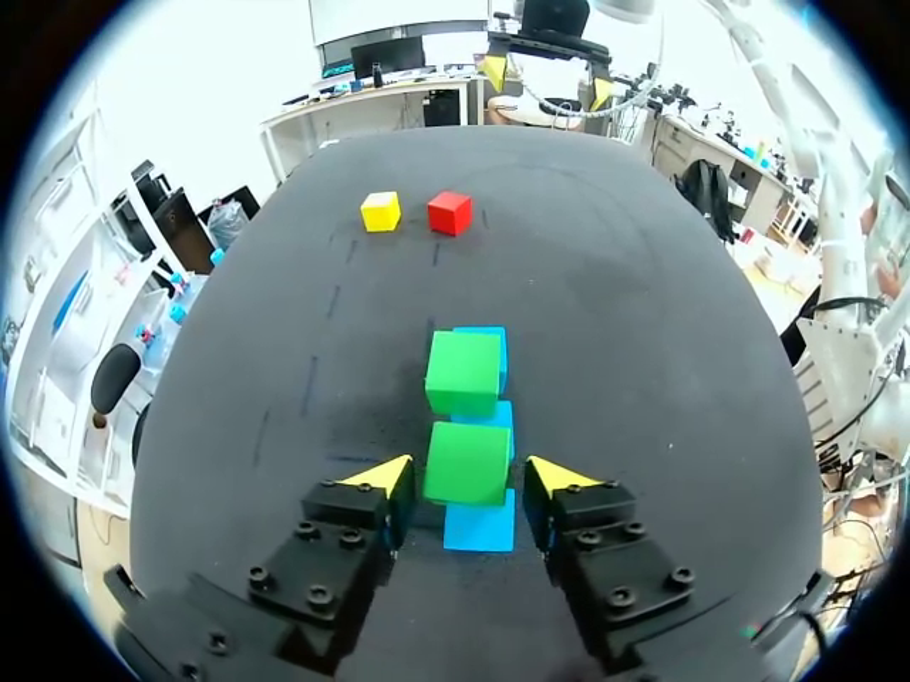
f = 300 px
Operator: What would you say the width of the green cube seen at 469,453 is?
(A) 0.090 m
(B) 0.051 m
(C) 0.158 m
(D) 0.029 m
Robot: D
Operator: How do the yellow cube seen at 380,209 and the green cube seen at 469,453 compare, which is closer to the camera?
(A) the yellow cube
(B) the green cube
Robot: B
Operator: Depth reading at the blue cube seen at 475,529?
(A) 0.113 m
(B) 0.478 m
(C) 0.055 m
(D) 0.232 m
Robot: A
